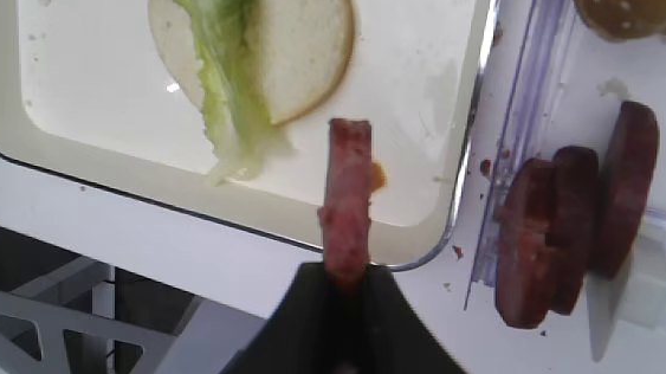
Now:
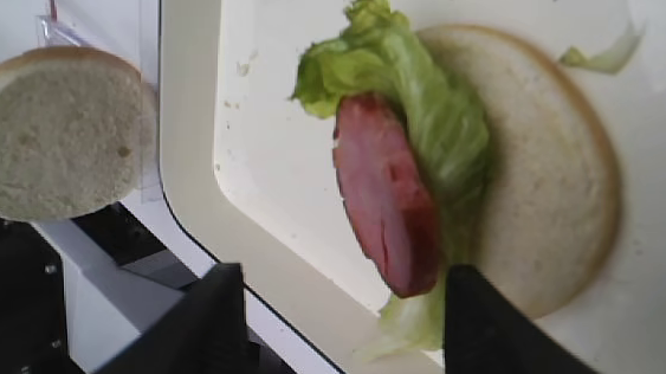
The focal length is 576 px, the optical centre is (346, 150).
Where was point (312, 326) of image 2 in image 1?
[152, 191]
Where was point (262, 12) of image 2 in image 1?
out of view
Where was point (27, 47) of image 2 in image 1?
out of view
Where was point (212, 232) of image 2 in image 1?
[35, 154]
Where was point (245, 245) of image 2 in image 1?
[72, 157]
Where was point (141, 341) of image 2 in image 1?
on the gripper
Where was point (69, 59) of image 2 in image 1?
out of view
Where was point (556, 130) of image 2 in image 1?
out of view
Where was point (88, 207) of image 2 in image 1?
out of view
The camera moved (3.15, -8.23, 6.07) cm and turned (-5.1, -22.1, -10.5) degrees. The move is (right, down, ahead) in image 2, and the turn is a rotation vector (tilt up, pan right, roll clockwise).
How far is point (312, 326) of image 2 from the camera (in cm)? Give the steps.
In image 1: (152, 191)
Lens distortion: small
Corrected for the turn = (152, 191) rotated by (5.1, 22.1, 10.5) degrees = (381, 124)
Shift in y = 124 - 326 = -202 px
Pixels from centre = 124 - 150 = -26 px
Depth = (focal length * move down - pixels from centre * move ahead) / shift = (576 * (-8.23) - (-26) * 6.07) / (-202) = (-4740.48 - (-157.82)) / (-202) = -4582.66 / (-202) = 22.7 cm
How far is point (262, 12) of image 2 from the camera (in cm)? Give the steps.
In image 1: out of view, so can't triangulate
Depth by eye ~ 23.4 cm
